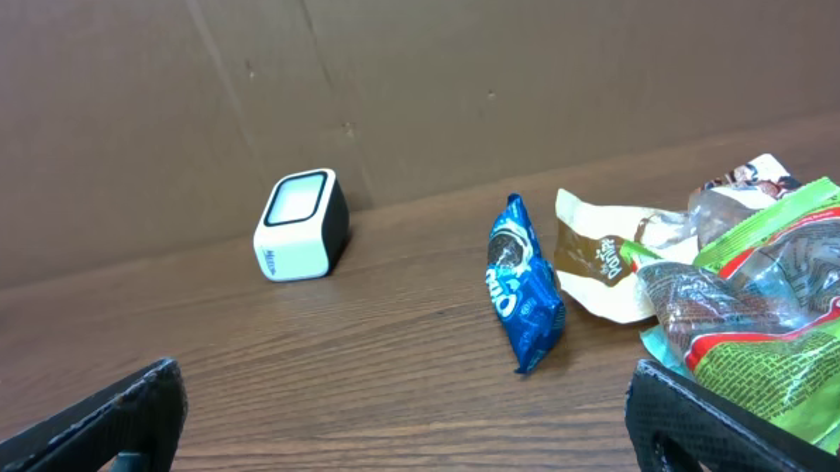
side-to-side offset of the green packet at [756, 307] from fingertips
A: 188 mm right B: 188 mm left
Answer:
A: 188 mm right
Operator check: the blue Oreo pack left or right of TCP?
A: left B: right
Answer:
B: right
